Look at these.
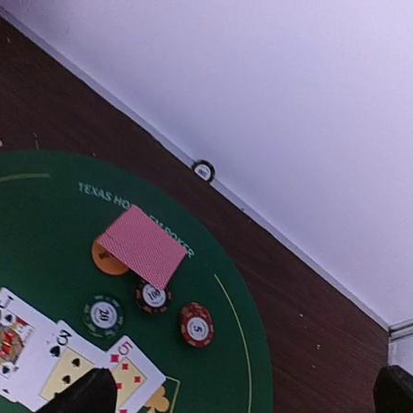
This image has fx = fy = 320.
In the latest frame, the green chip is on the left.
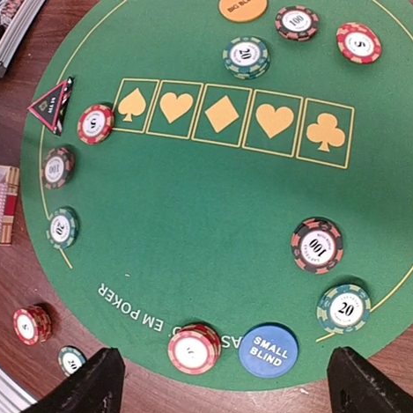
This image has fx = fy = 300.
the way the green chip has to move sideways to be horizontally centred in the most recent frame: left.
